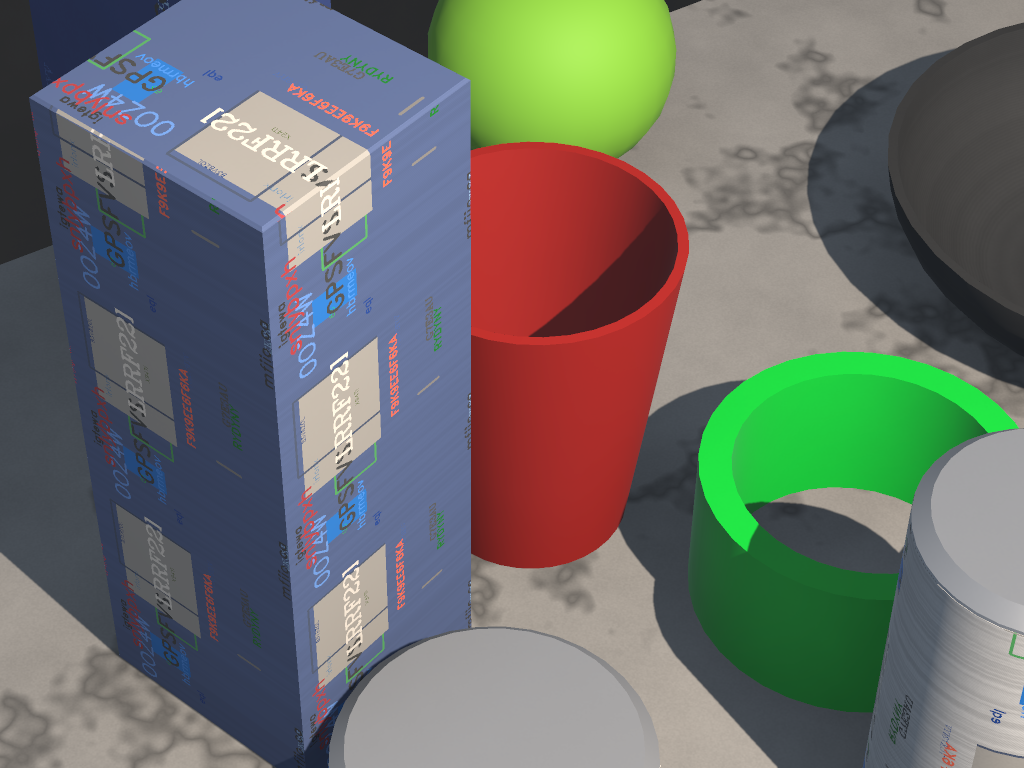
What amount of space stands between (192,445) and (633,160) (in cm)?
29.8

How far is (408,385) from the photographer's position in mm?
594

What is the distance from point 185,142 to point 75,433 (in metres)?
0.233

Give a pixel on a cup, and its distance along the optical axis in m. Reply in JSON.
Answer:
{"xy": [565, 392], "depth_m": 0.646}

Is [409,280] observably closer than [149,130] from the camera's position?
No

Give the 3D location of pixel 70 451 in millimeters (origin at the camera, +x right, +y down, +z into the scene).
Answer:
(-135, 21, 741)

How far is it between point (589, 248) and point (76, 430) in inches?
6.75

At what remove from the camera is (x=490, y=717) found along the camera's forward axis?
62.7cm

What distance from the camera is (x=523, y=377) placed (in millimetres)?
640

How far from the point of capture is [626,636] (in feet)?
2.271

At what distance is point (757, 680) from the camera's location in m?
0.680

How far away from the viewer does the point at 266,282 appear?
1.716 ft

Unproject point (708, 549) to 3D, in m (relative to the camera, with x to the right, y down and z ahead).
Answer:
(0.054, 0.046, 0.673)

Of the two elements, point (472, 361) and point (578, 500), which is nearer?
point (472, 361)

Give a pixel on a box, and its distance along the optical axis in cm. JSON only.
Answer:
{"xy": [268, 351], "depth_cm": 53.9}

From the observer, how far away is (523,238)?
705mm

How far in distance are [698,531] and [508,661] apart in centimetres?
7.4

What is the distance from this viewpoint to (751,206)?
0.827m

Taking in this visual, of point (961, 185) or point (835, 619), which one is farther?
point (961, 185)
